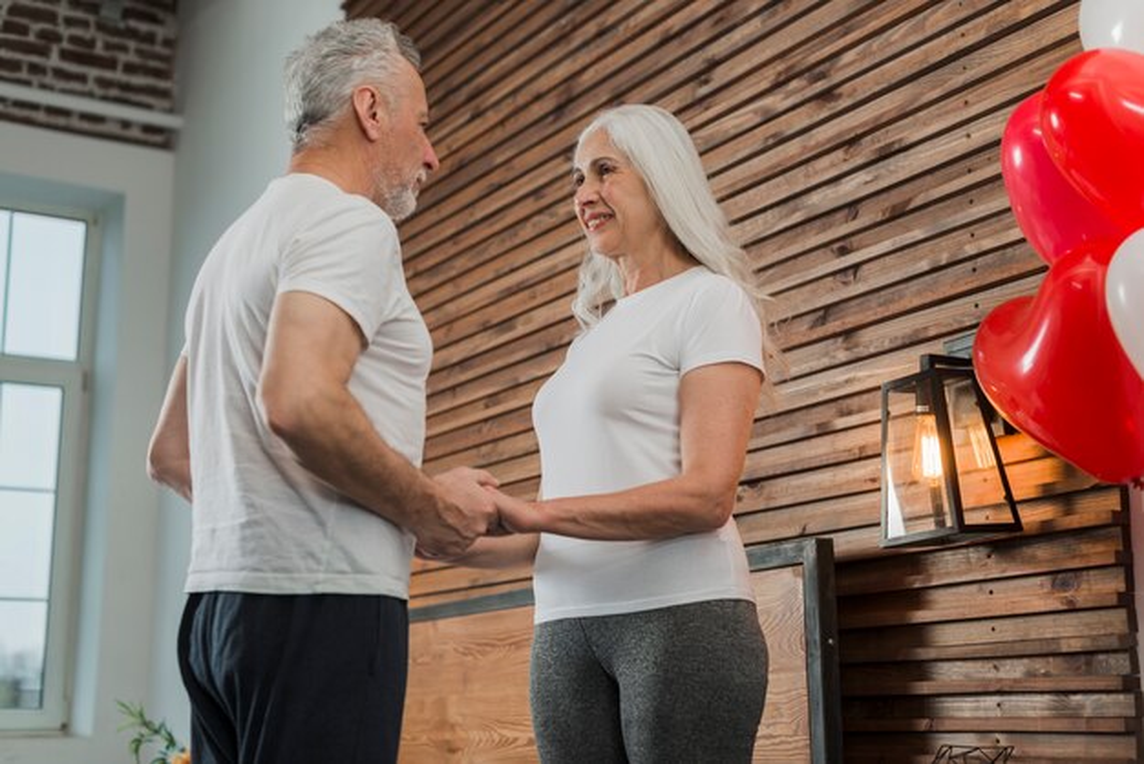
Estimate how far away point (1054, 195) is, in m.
1.805
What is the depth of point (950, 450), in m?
2.352
